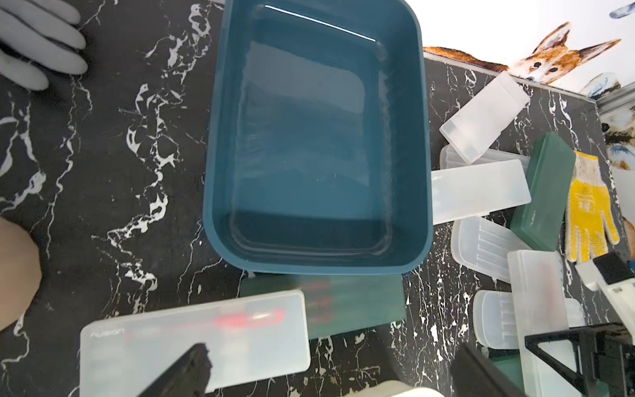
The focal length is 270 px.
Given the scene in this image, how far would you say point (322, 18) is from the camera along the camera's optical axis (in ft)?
1.297

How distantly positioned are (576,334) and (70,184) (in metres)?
0.557

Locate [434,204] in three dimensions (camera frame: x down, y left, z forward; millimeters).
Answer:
(8, -157, 355)

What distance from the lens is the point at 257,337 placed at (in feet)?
0.842

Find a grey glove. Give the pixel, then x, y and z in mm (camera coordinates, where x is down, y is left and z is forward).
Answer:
[16,29], at (-151, 287, 282)

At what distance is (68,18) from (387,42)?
387 millimetres

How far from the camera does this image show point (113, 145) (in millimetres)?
306

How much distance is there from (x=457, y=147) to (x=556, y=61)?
1.119 ft

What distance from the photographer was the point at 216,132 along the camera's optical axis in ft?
0.862

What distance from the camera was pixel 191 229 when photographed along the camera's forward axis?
309 mm

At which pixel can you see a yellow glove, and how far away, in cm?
(589, 207), 49.7 cm

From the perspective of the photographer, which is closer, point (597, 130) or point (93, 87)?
point (93, 87)

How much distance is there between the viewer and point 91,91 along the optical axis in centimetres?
31.1

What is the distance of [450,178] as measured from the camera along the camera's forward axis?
37.1 cm

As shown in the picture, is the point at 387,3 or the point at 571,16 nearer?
the point at 387,3

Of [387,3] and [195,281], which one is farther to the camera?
[387,3]

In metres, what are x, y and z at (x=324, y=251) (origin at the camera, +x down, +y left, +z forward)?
(0.062, -0.010, 0.339)

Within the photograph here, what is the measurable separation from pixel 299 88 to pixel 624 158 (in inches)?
30.23

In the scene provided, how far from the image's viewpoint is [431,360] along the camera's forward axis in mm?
352
